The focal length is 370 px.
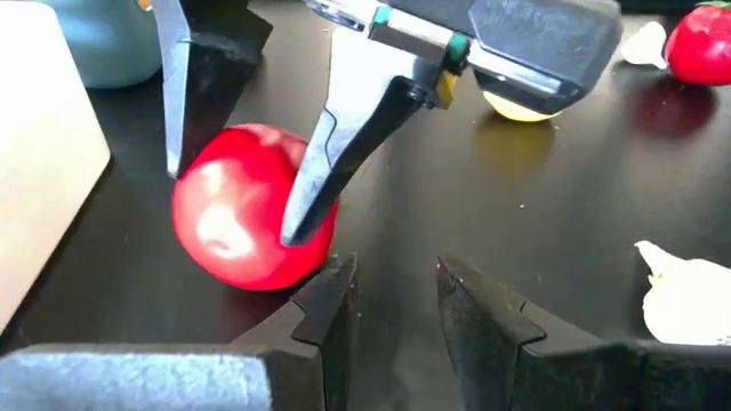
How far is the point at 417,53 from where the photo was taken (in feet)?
0.31

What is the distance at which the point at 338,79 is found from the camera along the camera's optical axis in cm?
10.7

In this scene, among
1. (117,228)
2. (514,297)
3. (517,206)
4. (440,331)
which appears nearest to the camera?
(514,297)

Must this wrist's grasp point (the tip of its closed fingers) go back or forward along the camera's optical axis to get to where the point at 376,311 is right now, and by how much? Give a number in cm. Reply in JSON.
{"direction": "forward", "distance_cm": 5.7}

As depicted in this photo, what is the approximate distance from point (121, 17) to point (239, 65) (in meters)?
0.16

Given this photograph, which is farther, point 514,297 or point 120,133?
point 120,133

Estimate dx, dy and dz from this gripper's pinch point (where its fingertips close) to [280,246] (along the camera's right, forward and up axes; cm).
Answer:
(-4.3, 2.8, 0.5)

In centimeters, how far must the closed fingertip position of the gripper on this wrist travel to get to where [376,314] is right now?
6.3

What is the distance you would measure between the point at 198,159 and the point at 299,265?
5.7cm

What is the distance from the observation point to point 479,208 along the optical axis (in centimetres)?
21.4

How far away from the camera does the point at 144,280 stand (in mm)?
171

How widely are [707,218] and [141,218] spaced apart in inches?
12.70

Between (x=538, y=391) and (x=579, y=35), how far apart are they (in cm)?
7.3

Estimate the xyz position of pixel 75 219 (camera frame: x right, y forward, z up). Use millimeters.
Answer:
(-155, 194, -6)

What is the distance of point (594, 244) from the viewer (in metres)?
0.20

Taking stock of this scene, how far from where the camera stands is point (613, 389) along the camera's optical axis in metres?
0.04

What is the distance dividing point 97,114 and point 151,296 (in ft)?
0.56

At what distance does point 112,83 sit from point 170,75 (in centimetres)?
19.1

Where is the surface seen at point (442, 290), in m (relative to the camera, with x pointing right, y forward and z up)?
(0.020, 0.099, -0.022)

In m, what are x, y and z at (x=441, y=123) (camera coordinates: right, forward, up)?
(0.054, 0.269, 0.062)

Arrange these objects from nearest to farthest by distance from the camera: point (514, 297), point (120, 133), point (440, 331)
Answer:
point (514, 297), point (440, 331), point (120, 133)

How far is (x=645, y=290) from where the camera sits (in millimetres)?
180

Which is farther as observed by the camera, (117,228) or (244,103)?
(244,103)

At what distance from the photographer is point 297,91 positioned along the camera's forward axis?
0.29m

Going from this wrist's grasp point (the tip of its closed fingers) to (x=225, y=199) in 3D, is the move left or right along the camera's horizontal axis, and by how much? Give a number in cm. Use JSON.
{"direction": "left", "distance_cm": 6.2}

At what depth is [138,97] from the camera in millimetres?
276

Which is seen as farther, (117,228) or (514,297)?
(117,228)
